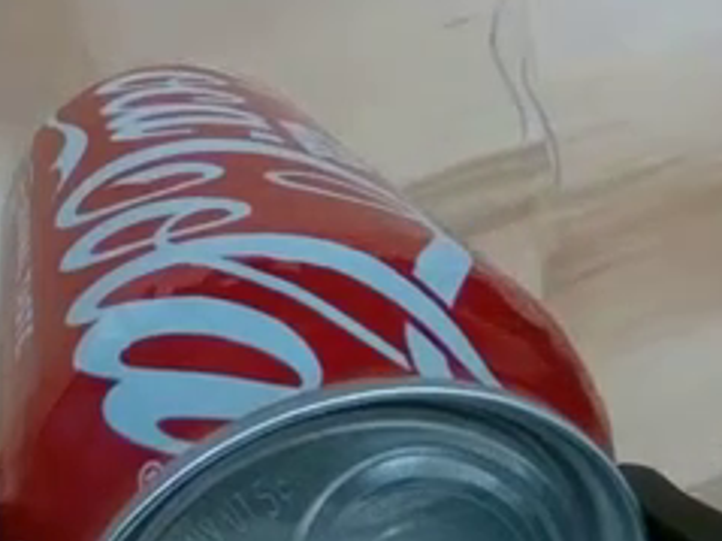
[INFO] additional distance the surface at (563, 213) beyond the surface at (64, 397) (mm): 137
[INFO] viewer distance to the surface at (647, 491) (mm): 99
[INFO] depth to the surface at (191, 31) (mm): 185
